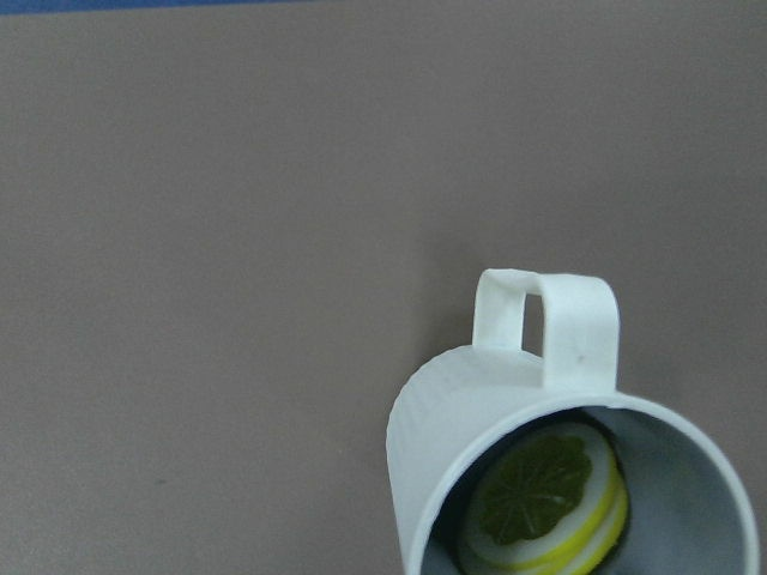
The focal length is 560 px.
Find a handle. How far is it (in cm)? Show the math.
Location: (579, 353)
Edge pixels: (542, 373), (551, 274)
Apparent size = sqrt((551 - 542)**2 + (373 - 274)**2) = 99 px
Actual size ~ 2.6 cm
Depth = focal length * actual size / apparent size = 560 * 2.6 / 99 = 14.7 cm
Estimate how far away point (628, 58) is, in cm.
21.8
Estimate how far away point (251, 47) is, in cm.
20.8
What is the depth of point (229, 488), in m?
0.216
